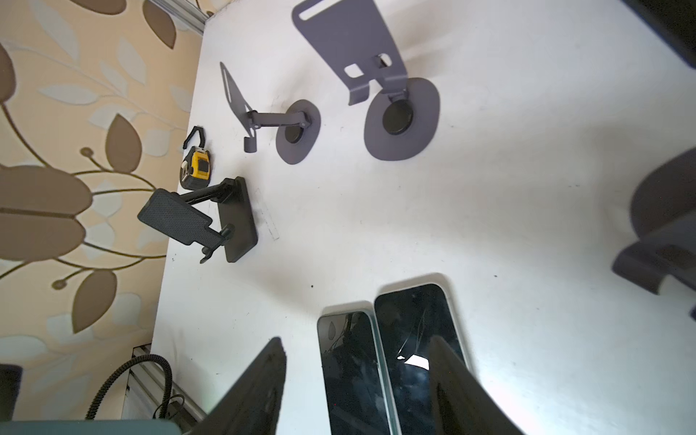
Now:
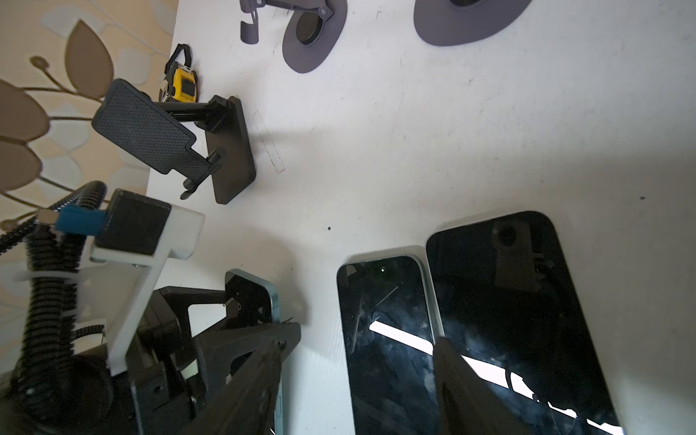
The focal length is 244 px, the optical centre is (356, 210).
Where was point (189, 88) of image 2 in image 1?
[204, 166]
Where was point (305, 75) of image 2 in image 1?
[293, 166]
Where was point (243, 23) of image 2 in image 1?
[245, 138]
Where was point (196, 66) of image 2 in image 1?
[209, 146]
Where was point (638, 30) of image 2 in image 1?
[489, 167]
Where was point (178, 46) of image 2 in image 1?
[194, 127]
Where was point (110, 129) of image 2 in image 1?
[150, 219]
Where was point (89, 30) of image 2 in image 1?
[124, 120]
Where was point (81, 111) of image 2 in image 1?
[116, 185]
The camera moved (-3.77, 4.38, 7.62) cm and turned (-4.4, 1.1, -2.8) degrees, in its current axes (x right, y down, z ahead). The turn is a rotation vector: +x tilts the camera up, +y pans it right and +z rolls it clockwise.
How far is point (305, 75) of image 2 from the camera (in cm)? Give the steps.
Same point in image 1: (293, 166)
Lens distortion: small, but non-square pixels can throw off triangulation
Depth ≈ 25.2 cm
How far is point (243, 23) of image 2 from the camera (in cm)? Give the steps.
Same point in image 1: (245, 138)
Lens distortion: small, but non-square pixels can throw off triangulation
Depth ≈ 21.9 cm
